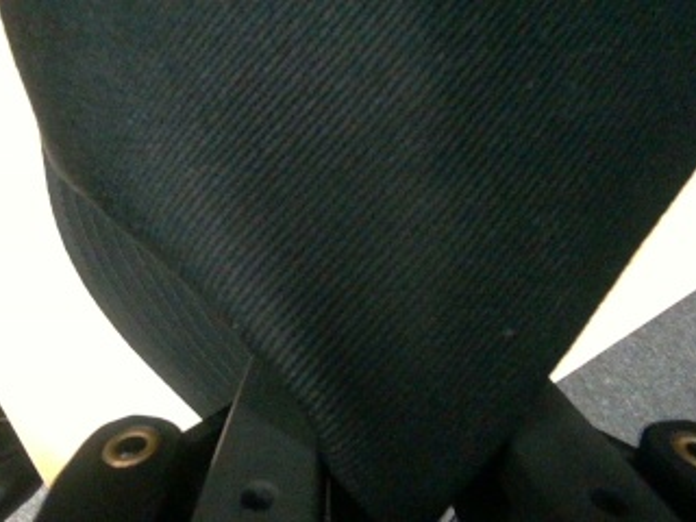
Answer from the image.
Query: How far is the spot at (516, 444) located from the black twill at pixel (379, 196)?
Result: About 0.039 m.
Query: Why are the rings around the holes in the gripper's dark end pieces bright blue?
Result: They're not blue; they're brass-coloured.
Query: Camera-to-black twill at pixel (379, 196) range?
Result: That's 0.062 m.
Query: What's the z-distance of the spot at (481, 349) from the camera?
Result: 0.065 m from the camera.
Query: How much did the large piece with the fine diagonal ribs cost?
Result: I can't tell its price from the photo.
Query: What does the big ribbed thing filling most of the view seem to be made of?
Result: Woven fabric, perhaps twill
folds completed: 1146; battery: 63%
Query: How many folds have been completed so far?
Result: 1146 folds
